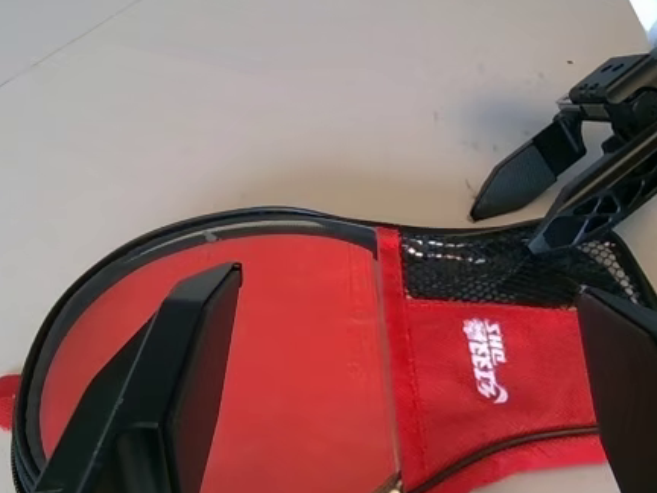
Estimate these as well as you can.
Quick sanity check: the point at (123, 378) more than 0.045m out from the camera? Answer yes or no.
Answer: Yes.
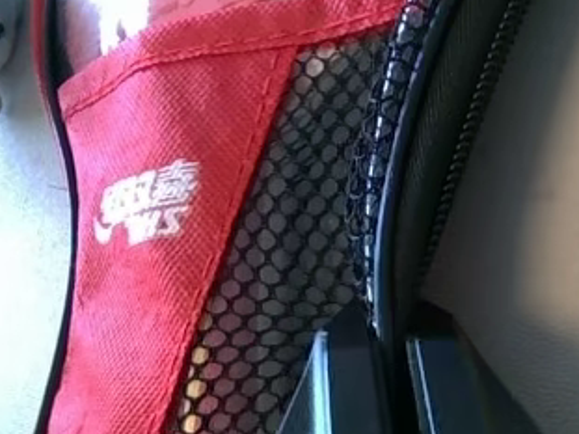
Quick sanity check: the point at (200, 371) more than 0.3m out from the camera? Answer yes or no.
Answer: No.
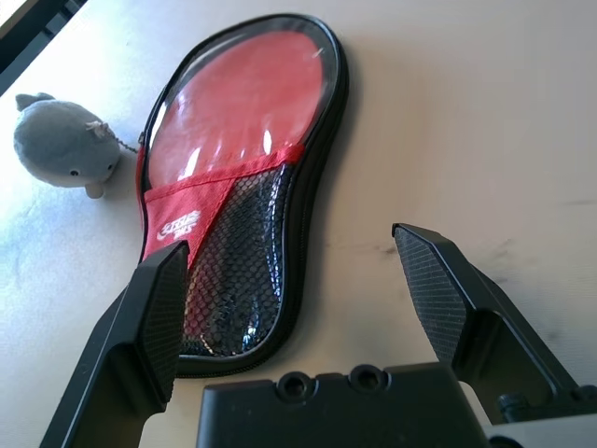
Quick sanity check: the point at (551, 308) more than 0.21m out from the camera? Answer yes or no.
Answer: No.
